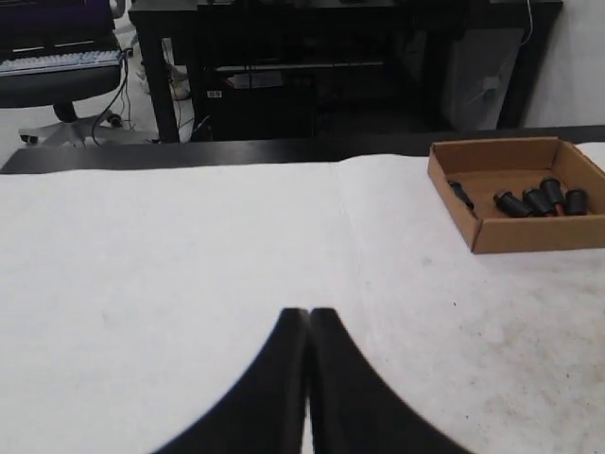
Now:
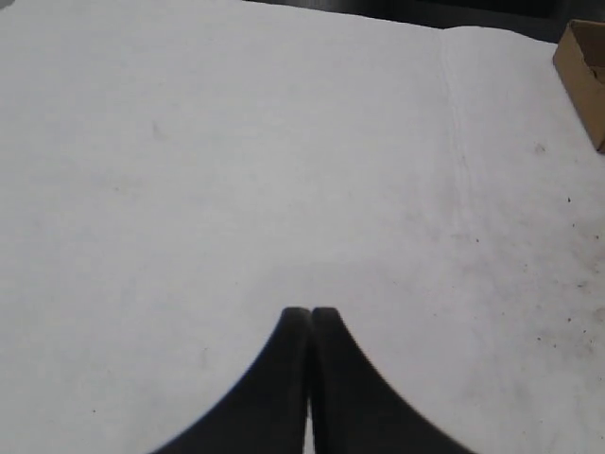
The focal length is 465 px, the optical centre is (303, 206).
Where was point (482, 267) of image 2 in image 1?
[394, 384]
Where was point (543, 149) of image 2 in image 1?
[429, 260]
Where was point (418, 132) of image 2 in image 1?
[328, 266]
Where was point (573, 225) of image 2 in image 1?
[460, 327]
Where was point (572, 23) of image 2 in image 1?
[433, 146]
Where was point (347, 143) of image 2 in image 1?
[271, 290]
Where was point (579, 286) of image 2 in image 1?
[470, 383]
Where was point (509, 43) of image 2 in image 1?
[392, 164]
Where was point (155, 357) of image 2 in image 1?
out of view
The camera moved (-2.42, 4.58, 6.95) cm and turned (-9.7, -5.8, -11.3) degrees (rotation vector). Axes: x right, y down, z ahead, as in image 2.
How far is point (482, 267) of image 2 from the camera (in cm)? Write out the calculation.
In image 1: (394, 384)
Lens distortion: small
With the camera's turn undone = (394, 384) rotated by (9.7, 5.8, 11.3) degrees = (409, 320)
Disparity in x = 409 − 482 = -73 px
Pixels from centre = 409 − 303 = 106 px
Depth = (focal length × move right − pixels from centre × move ahead) ÷ disparity = (465 × (-2.42) − 106 × 6.95) ÷ (-73) = (-1125.3 − 736.7) ÷ (-73) = -1862 ÷ (-73) = 25.5 cm
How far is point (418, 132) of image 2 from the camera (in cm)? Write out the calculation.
In image 1: (328, 266)
Lens distortion: small
With the camera's turn undone = (328, 266) rotated by (9.7, 5.8, 11.3) degrees = (370, 196)
Disparity in y = 196 − 132 = 64 px
Pixels from centre = 196 − 206 = -10 px
Depth = (focal length × move down − pixels from centre × move ahead) ÷ disparity = (465 × 4.58 − (-10) × 6.95) ÷ 64 = (2129.7 − (-69.5)) ÷ 64 = 2199.2 ÷ 64 = 34.4 cm
